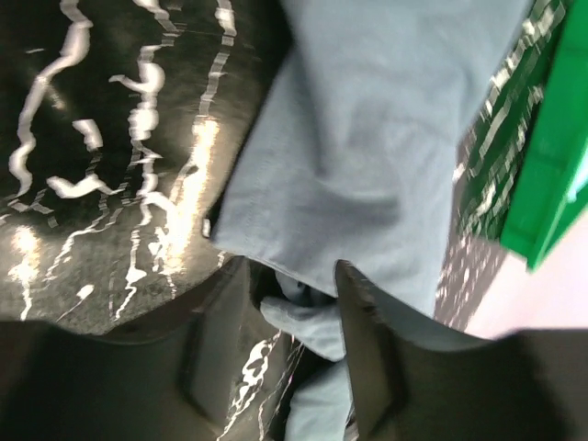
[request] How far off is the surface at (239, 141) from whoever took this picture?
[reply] Roughly 17.0 centimeters.
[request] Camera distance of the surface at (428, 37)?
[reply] 19.3 centimeters.
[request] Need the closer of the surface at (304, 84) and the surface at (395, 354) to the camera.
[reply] The surface at (395, 354) sits closer.
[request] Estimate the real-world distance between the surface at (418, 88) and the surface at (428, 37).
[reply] 2.7 centimeters
